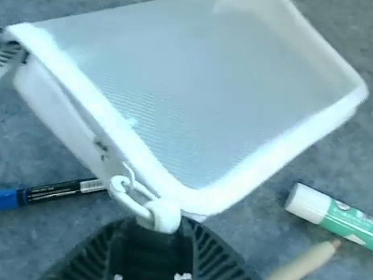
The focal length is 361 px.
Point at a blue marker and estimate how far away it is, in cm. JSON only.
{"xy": [24, 196], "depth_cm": 22.9}
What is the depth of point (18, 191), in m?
0.23
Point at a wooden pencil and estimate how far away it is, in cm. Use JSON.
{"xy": [304, 266], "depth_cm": 21.2}
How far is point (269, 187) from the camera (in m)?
0.24
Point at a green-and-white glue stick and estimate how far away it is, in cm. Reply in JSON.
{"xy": [356, 226], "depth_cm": 22.1}
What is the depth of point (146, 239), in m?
0.11
